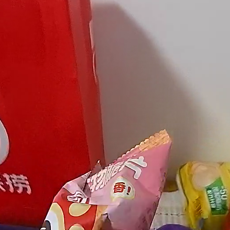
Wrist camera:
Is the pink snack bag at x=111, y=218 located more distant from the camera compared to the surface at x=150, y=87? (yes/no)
no
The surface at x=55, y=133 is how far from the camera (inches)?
9.0in
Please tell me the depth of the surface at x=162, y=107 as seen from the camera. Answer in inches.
13.9in
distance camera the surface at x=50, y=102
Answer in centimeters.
21.3cm
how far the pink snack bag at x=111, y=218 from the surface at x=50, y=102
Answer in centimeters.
13.4cm
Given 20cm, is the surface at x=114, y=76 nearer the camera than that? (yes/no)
no
